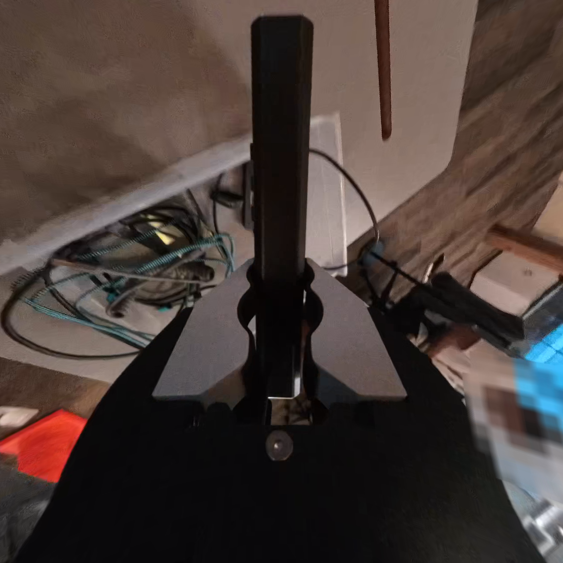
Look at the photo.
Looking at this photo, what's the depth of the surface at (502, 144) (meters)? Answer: Approx. 1.890 m.
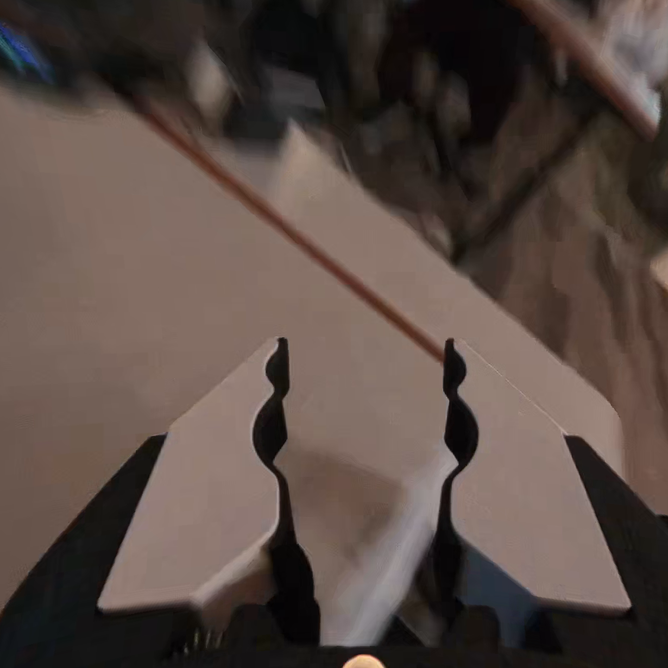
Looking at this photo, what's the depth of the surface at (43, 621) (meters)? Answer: Approx. 0.060 m.
